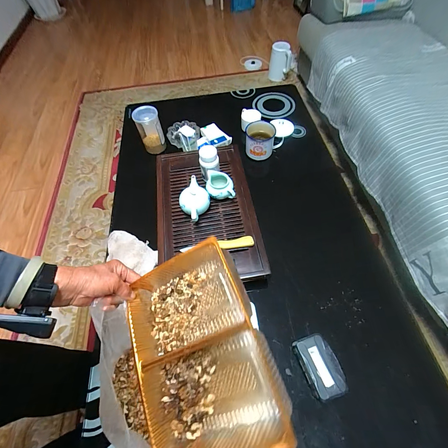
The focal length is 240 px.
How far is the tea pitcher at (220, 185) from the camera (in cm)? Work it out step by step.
Edge pixels: (205, 185), (233, 185)
Real span ≈ 8.6 cm
Span in the image = 233 - 205 = 28 px
Depth = focal length * real span / span in the image = 240 * 8.6 / 28 = 73.7 cm
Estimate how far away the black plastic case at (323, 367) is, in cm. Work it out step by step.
Edge pixels: (307, 336), (334, 397)
Real span ≈ 15.1 cm
Span in the image = sqrt((334 - 307)^2 + (397 - 336)^2) = 67 px
Depth = focal length * real span / span in the image = 240 * 15.1 / 67 = 54.1 cm
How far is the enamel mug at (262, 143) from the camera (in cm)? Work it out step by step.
Edge pixels: (261, 120), (261, 161)
Real span ≈ 14.9 cm
Span in the image = 161 - 120 = 41 px
Depth = focal length * real span / span in the image = 240 * 14.9 / 41 = 87.2 cm
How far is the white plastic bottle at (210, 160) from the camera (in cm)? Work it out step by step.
Edge pixels: (199, 148), (206, 181)
Real span ≈ 10.5 cm
Span in the image = sqrt((206 - 199)^2 + (181 - 148)^2) = 34 px
Depth = focal length * real span / span in the image = 240 * 10.5 / 34 = 74.1 cm
